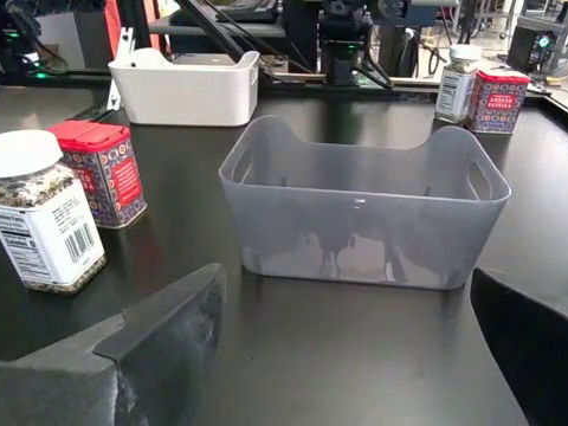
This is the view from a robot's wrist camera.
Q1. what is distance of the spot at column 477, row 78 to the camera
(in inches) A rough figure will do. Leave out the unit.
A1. 22

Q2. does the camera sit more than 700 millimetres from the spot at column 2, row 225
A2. No.

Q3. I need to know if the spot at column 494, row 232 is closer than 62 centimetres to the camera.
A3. Yes.

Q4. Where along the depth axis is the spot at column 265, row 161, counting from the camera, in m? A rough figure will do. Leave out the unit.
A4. 0.38

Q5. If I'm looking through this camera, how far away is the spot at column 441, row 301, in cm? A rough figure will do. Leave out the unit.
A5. 28

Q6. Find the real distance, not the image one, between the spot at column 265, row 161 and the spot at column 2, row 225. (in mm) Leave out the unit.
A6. 210

